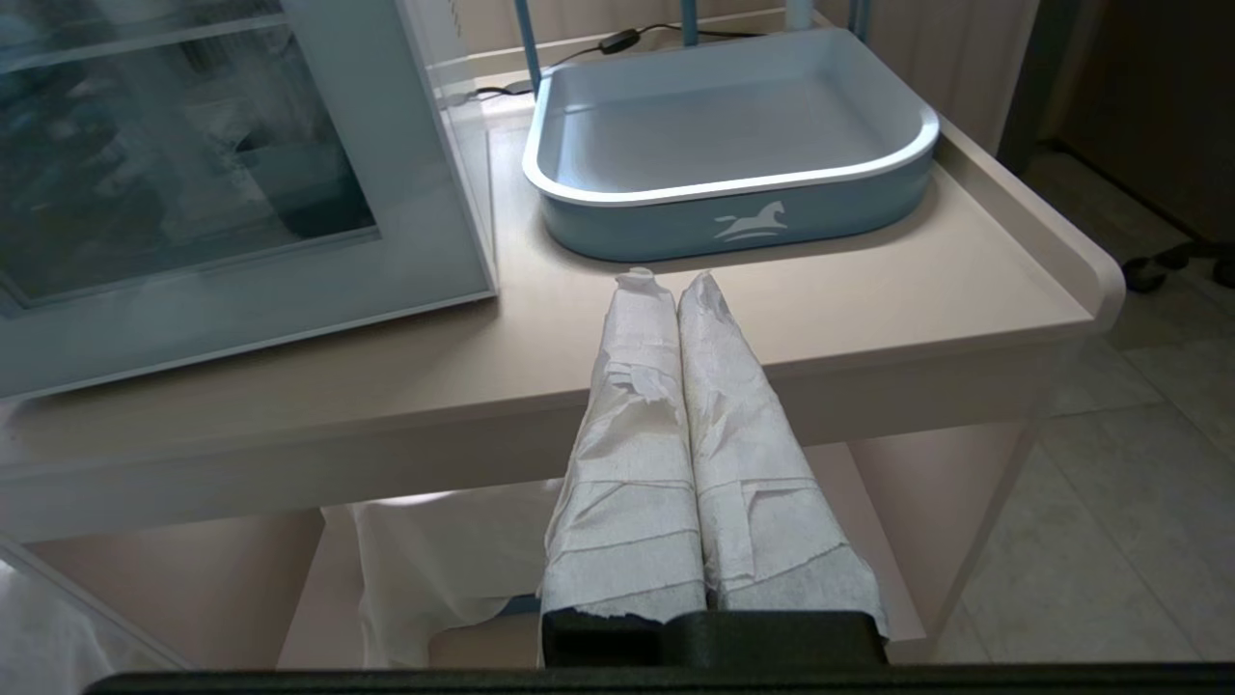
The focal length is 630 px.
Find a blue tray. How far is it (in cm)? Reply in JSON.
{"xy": [733, 207], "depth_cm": 47.0}
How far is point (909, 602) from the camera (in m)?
0.764
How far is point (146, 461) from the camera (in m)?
0.426
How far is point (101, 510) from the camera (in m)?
0.467
